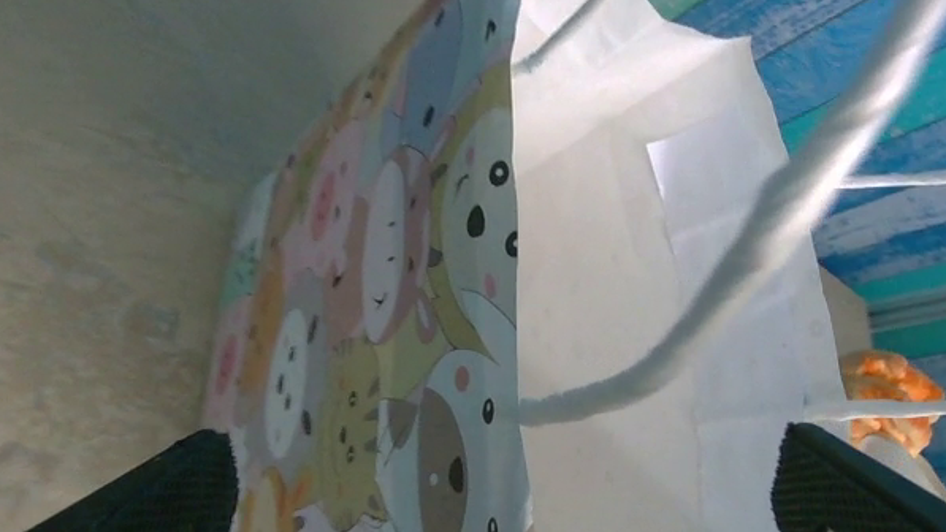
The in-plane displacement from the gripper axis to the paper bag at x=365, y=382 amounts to 0.037 m left and 0.034 m down.
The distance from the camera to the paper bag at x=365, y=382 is 0.164 m.
